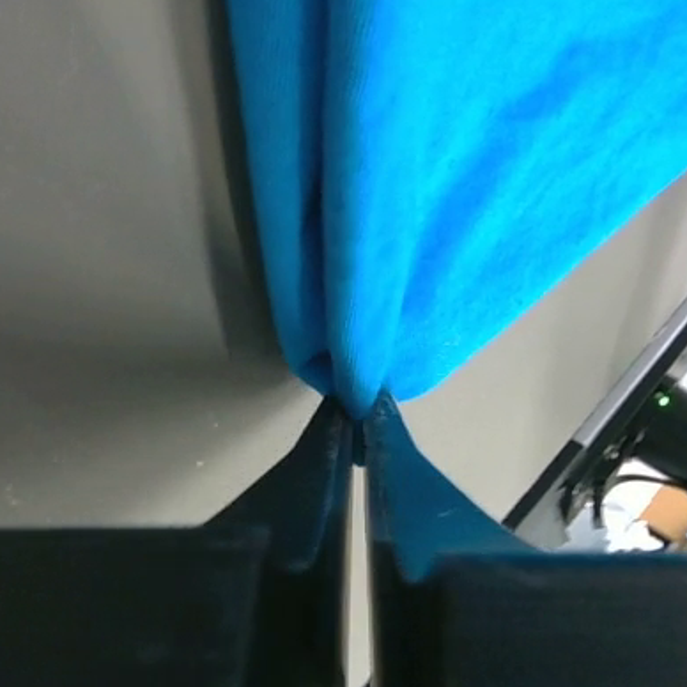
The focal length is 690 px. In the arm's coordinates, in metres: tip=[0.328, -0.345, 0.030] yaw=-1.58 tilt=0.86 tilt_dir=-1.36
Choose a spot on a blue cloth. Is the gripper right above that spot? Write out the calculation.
Blue cloth: pixel (480, 77)
Where the gripper would land: (314, 381)
Gap right in the image ≈ 0.031 m
Gap up in the image ≈ 0.064 m
Image right, in the arm's axes = (cos(yaw), sin(yaw)) = (cos(-1.58), sin(-1.58)) = (-0.009, -1.000)
Image up, in the arm's axes = (-sin(yaw), cos(yaw)) = (1.000, -0.009)
Move = gap right × image right + gap up × image up = 0.031 × (-0.009, -1.000) + 0.064 × (1.000, -0.009) = (0.064, -0.032) m
Target = tip + move = (0.328, -0.345) + (0.064, -0.032) = (0.392, -0.377) m
Distance to move = √(0.064² + (-0.032)²) = 0.072 m
Lined up (within 0.02 m)? 0.072 ≥ 0.02, so no
